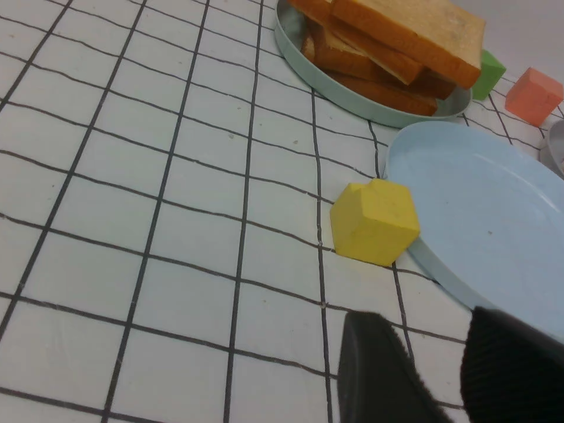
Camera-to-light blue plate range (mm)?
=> I'd estimate 386 mm.
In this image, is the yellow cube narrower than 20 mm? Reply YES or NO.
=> NO.
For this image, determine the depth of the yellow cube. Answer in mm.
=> About 284 mm from the camera.
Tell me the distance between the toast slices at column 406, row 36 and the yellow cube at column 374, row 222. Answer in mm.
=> It comes to 168 mm.
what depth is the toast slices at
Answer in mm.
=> Its depth is about 377 mm.
